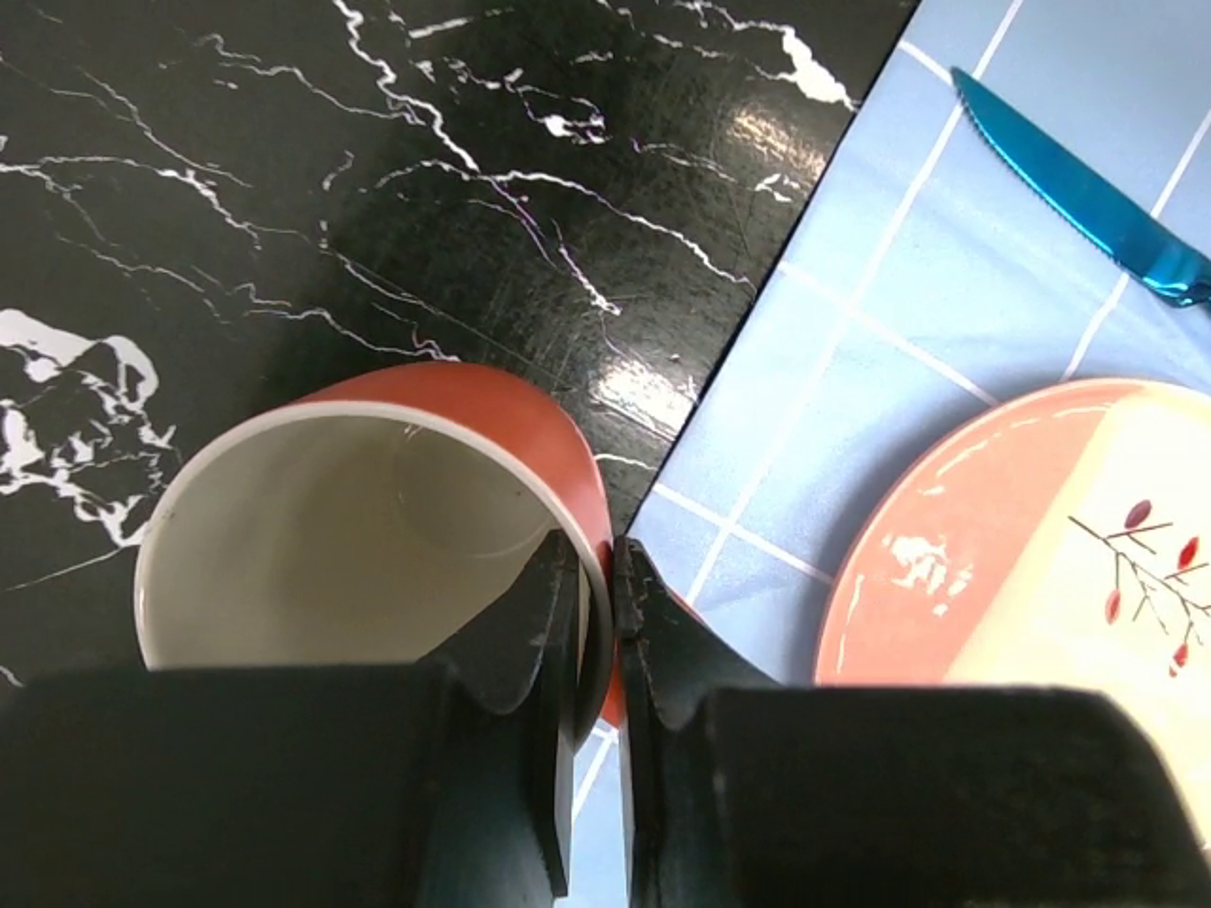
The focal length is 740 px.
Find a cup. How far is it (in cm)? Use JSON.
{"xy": [360, 519], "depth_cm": 19.3}
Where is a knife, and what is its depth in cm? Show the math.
Pixel: (1117, 226)
Endpoints: (1059, 212), (1092, 171)
Apparent span = √((1092 − 1059)² + (212 − 171)²) = 53 px
True span ≈ 1.8 cm
Distance = focal length × true span / apparent span = 740 × 1.8 / 53 = 25.1 cm
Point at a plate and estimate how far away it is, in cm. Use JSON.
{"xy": [1035, 553], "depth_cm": 25.5}
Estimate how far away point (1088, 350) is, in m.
0.258
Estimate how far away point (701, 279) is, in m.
0.238
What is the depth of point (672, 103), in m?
0.231
